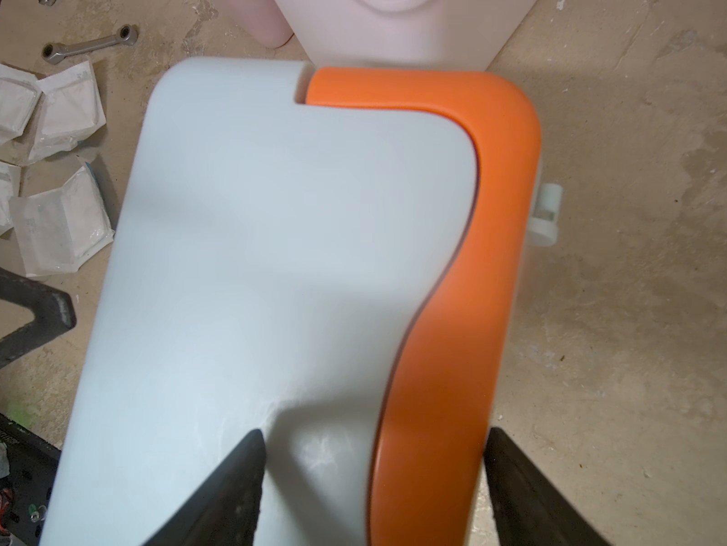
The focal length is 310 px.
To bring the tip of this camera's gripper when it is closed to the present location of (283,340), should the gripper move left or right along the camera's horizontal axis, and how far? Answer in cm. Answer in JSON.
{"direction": "left", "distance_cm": 2.9}

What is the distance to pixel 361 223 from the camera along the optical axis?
0.316ft

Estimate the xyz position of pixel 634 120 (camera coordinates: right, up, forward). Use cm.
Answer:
(19.5, 10.2, 21.4)

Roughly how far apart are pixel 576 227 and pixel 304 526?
23.6 cm

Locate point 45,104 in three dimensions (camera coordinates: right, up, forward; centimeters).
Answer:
(-38.4, 18.9, 38.1)

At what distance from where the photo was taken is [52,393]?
342mm

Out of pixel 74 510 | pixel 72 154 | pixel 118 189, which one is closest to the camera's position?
pixel 74 510

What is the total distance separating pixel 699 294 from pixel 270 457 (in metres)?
0.271

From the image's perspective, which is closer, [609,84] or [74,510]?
[74,510]

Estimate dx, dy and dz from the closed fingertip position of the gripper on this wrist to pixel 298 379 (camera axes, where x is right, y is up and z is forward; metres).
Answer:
(-0.023, 0.019, 0.002)

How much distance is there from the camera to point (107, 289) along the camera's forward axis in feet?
0.402

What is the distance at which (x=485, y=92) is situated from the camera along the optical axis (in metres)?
0.093

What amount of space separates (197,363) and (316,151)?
0.079 m

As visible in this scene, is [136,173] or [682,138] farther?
[682,138]

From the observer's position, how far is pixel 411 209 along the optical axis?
0.306 ft

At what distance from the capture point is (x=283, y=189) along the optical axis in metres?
0.105

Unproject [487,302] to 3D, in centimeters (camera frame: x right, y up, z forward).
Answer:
(3.6, -0.8, 8.7)

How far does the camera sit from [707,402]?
7.42 inches

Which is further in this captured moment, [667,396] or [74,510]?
[667,396]

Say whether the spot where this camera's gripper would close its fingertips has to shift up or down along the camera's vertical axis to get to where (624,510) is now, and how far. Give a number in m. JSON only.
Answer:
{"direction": "down", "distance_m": 0.094}

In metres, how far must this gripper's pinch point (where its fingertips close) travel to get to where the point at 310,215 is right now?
0.071

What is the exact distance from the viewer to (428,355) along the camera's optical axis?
8.8 cm

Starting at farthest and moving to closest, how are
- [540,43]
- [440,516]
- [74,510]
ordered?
[540,43]
[74,510]
[440,516]

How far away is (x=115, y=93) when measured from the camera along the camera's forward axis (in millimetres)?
355

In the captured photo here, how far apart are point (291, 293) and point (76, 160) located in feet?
1.383

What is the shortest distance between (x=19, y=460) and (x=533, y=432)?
50.1 cm

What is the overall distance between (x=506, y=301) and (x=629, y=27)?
27.0 cm
